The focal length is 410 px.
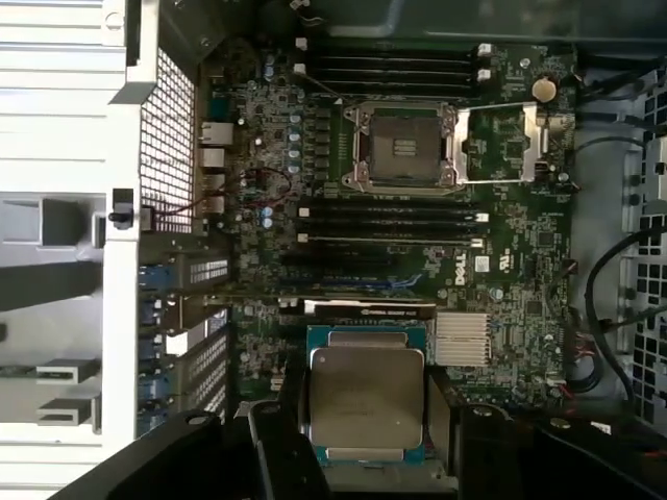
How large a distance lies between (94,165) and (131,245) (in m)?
0.224

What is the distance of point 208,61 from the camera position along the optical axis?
321 mm

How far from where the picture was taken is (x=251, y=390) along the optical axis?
34.7 centimetres

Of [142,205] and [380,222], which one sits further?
[380,222]

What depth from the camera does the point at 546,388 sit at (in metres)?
0.348

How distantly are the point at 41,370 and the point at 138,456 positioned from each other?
0.333m

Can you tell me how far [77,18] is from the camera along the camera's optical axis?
36.5 centimetres

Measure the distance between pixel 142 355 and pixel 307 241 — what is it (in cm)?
15.0

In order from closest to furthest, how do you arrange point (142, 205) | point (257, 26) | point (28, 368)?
point (142, 205) < point (257, 26) < point (28, 368)

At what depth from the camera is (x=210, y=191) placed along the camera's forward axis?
1.074 feet

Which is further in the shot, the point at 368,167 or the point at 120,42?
the point at 368,167

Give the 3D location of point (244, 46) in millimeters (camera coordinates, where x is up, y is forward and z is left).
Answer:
(175, 343, 76)

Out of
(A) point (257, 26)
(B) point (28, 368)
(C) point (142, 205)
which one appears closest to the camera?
(C) point (142, 205)

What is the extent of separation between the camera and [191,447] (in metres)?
0.095

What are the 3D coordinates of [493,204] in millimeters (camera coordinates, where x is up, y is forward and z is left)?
(43, 347, -134)

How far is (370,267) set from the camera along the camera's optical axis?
0.347 metres

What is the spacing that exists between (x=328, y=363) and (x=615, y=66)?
1.259ft

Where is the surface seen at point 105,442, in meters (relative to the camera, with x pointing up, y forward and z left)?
(-0.091, 0.198, 0.111)

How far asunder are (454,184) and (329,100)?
12.6cm

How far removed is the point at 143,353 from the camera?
0.755ft

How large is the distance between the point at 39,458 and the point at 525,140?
52.4 cm

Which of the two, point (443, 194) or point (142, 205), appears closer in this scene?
point (142, 205)

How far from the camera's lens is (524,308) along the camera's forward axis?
34.9cm
